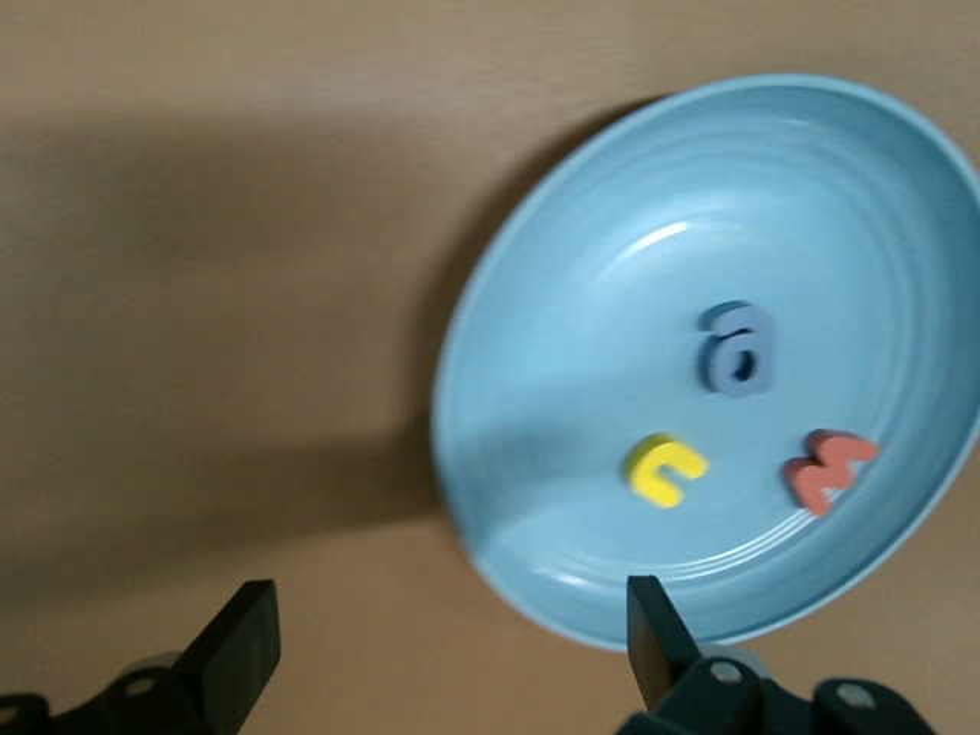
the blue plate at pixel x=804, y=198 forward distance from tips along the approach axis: 0.040 metres
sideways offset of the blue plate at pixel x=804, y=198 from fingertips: right: 0.113 metres
